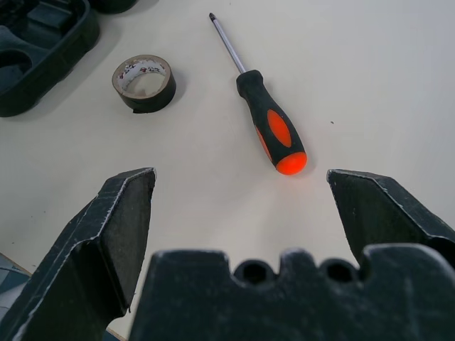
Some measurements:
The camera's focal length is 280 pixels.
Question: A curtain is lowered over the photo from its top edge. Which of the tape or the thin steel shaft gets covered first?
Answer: the thin steel shaft

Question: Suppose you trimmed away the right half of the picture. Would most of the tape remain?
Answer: yes

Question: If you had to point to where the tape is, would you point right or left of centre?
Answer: left

